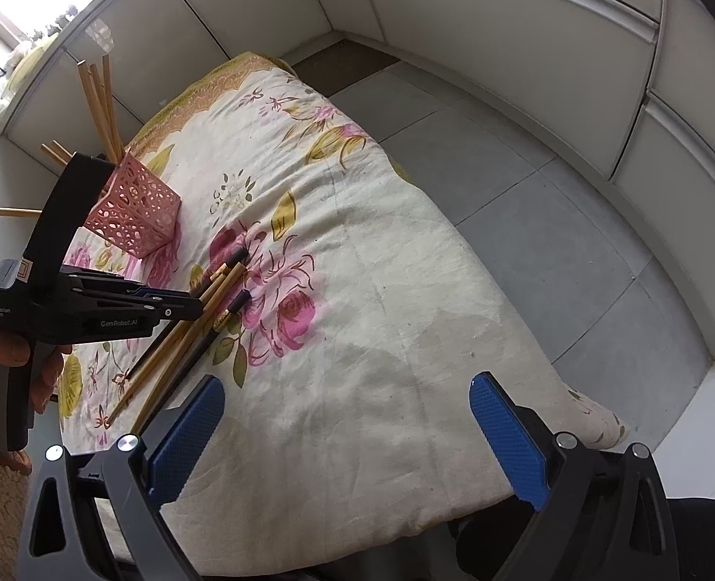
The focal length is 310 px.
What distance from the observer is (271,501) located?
6.46 inches

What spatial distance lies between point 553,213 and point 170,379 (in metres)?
0.643

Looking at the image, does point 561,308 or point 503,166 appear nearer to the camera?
point 561,308

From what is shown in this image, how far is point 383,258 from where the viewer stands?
202 mm

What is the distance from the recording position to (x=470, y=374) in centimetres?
15.8

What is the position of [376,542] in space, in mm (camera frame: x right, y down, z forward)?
(13, 154, 140)

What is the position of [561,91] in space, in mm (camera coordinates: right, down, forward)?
(346, -335, 346)

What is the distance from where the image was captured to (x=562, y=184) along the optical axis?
1.628 ft

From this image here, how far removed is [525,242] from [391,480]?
0.484m

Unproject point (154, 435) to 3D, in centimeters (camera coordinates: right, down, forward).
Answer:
(-5.9, 4.3, 6.8)

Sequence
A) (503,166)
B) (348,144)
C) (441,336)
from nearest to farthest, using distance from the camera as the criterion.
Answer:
1. (441,336)
2. (348,144)
3. (503,166)

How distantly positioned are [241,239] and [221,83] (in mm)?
404

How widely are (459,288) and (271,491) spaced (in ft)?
0.592

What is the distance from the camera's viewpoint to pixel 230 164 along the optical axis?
1.022 ft

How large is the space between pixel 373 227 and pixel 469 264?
72 mm

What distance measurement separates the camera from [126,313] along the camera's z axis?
136 mm

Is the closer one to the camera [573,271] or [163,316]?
[163,316]

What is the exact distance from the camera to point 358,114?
74.1 cm

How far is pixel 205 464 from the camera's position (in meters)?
0.189

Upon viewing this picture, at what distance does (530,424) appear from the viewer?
7.5 centimetres

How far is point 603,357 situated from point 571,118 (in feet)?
1.342

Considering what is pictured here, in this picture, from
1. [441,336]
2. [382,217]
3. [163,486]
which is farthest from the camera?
[382,217]

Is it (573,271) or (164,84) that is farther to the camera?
(164,84)
